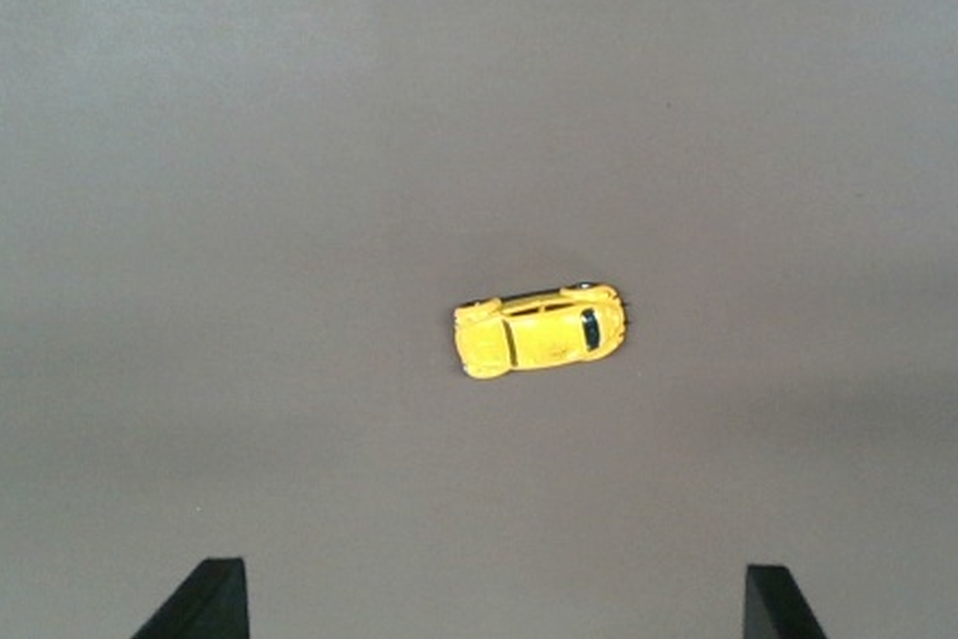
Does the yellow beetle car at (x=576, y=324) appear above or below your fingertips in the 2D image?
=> above
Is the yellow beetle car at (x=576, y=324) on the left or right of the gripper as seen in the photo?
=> right
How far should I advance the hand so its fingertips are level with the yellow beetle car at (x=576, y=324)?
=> about 0.339 m
